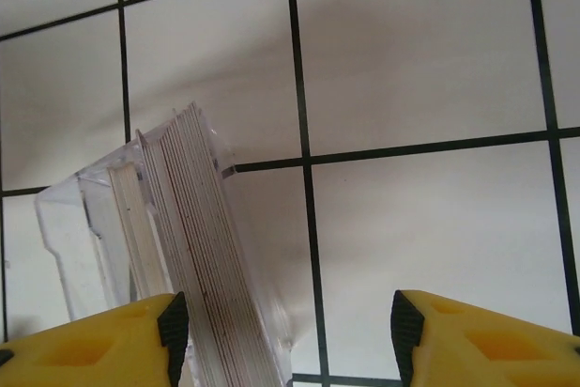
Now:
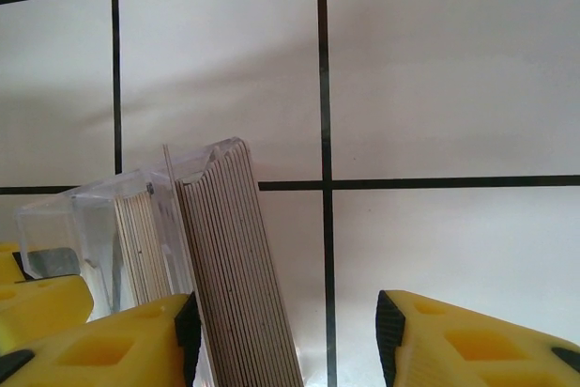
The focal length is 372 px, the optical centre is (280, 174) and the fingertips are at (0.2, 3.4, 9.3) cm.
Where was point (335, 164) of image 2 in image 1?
[311, 142]
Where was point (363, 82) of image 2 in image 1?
[331, 67]
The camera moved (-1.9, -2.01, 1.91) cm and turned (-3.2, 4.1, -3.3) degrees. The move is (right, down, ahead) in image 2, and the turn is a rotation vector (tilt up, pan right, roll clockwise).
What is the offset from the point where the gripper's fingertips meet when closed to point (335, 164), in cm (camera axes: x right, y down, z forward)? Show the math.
Same point in image 1: (311, 142)
Lens distortion: small
Without the rotation = (311, 142) rotated by (3.2, -4.1, 3.3) degrees = (287, 122)
Disparity in x = 287 - 335 = -48 px
Pixels from centre = 287 - 280 = 7 px
Depth = (focal length · move right - pixels from centre · move ahead) / disparity = (372 · (-1.9) - 7 · 1.91) / (-48) = (-706.8 - 13.37) / (-48) = -720.17 / (-48) = 15.0 cm
Right of the camera = (x - centre x) · depth / focal length = (335 - 280) · 15.0 / 372 = 2.2 cm
Down from the camera = (y - centre y) · depth / focal length = (164 - 174) · 15.0 / 372 = -0.4 cm
From the fingertips = (right, down, depth) - fingertips = (2.2, -0.4, 15.0) - (0.2, 3.4, 9.3) = (2.0, -3.8, 5.7) cm
Would closing now pinch that exact spot? no
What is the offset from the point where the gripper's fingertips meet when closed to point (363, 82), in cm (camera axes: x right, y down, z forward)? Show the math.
Same point in image 1: (331, 67)
Lens distortion: small
Without the rotation = (331, 67) rotated by (3.2, -4.1, 3.3) degrees = (311, 47)
Disparity in x = 311 - 363 = -52 px
Pixels from centre = 311 - 280 = 31 px
Depth = (focal length · move right - pixels from centre · move ahead) / disparity = (372 · (-1.9) - 31 · 1.91) / (-52) = (-706.8 - 59.21) / (-52) = -766.01 / (-52) = 14.7 cm
Right of the camera = (x - centre x) · depth / focal length = (363 - 280) · 14.7 / 372 = 3.3 cm
Down from the camera = (y - centre y) · depth / focal length = (82 - 174) · 14.7 / 372 = -3.6 cm
From the fingertips = (right, down, depth) - fingertips = (3.3, -3.6, 14.7) - (0.2, 3.4, 9.3) = (3.1, -7.0, 5.4) cm
Would closing now pinch that exact spot? no
